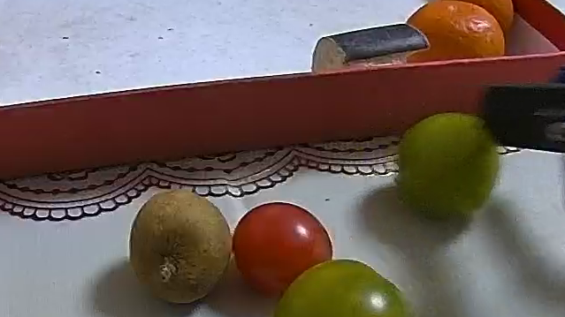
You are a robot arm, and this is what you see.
**Question:** Is the red cherry tomato at [277, 239] positioned on the right or on the left of the brown kiwi, as seen in the image?
a) left
b) right
**Answer:** b

**Question:** is the brown kiwi too wide for a gripper opening of 50 millimeters?
a) Yes
b) No
**Answer:** b

